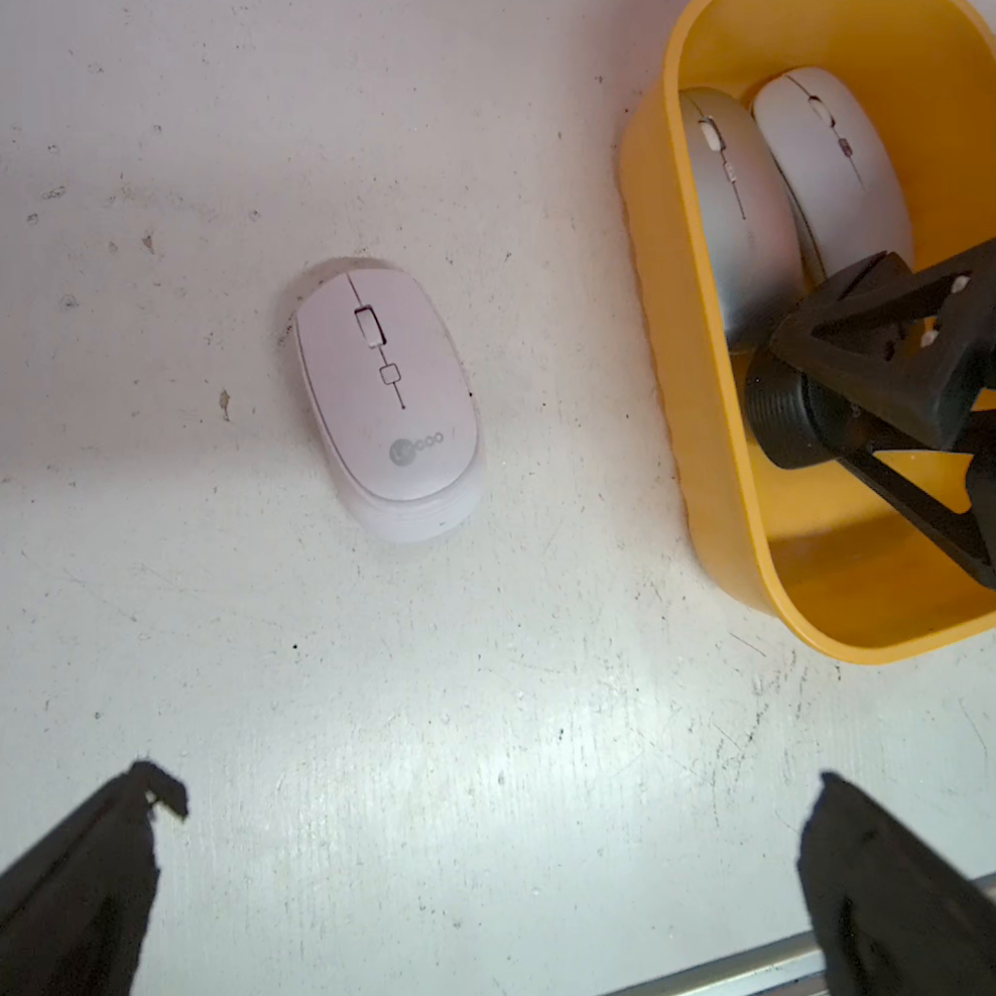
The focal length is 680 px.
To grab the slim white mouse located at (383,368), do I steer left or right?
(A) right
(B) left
(B)
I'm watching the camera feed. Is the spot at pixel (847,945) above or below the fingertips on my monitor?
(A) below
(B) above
(A)
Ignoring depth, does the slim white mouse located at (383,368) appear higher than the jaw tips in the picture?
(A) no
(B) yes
(B)
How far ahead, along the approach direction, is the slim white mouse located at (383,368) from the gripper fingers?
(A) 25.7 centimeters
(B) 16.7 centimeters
(B)
